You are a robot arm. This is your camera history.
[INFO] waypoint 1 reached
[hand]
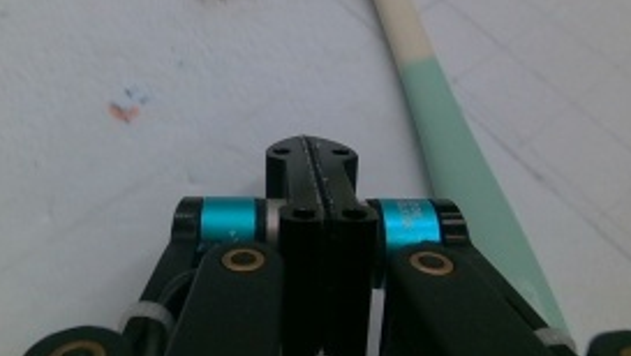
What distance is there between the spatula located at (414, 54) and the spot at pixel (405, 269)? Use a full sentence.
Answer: In the real scene, the spatula located at (414, 54) and the spot at pixel (405, 269) are separated by 9.0 cm, point to point.
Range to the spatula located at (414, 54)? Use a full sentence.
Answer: Relative to the camera, the spatula located at (414, 54) sits at a depth of 14.4 cm.
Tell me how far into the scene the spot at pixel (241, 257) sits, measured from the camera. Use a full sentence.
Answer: The camera sees the spot at pixel (241, 257) at a depth of 6.9 cm.
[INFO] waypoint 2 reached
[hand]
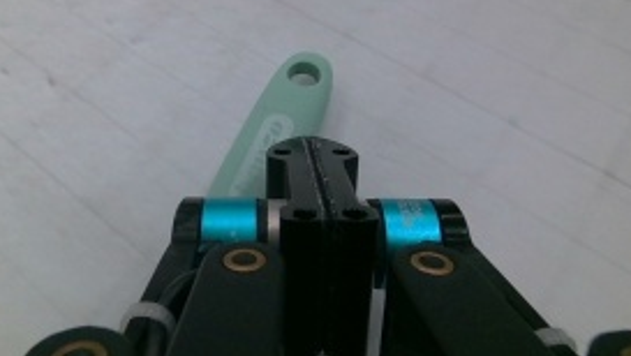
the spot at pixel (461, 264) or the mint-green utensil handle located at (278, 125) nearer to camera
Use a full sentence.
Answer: Of the mint-green utensil handle located at (278, 125) and the spot at pixel (461, 264), the one nearer the lens is the spot at pixel (461, 264).
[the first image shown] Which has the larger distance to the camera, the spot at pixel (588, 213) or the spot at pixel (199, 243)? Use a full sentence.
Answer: Of the two, the spot at pixel (588, 213) and the spot at pixel (199, 243), the farther is the spot at pixel (588, 213).
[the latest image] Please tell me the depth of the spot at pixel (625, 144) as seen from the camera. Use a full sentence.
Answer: The spot at pixel (625, 144) sits 12.8 cm from the camera.
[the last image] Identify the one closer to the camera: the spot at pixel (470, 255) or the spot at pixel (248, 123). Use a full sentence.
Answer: In the depth comparison of the spot at pixel (470, 255) and the spot at pixel (248, 123), the closer one is the spot at pixel (470, 255).
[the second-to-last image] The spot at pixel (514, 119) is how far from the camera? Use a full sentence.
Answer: The camera is separated from the spot at pixel (514, 119) by 13.6 cm.
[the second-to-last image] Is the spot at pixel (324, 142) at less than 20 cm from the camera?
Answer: Yes
